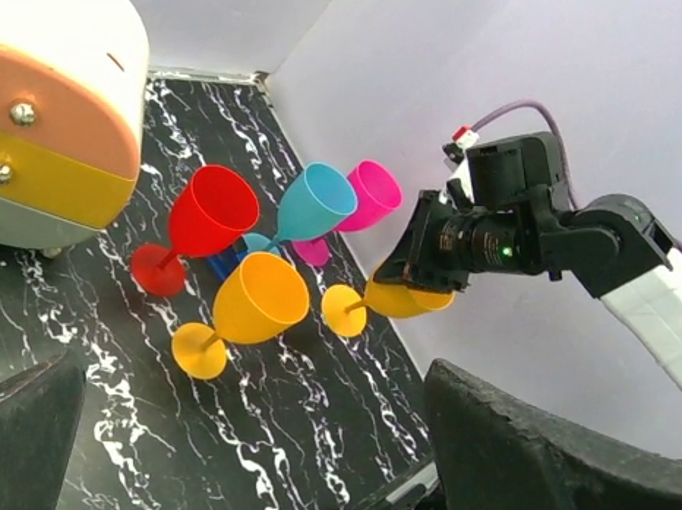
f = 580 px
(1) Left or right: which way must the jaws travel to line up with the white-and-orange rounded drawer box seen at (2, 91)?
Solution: Left
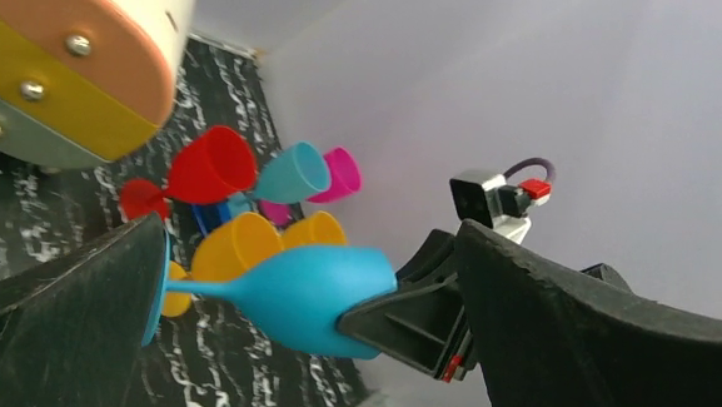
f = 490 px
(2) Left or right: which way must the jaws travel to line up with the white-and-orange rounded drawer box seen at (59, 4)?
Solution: Left
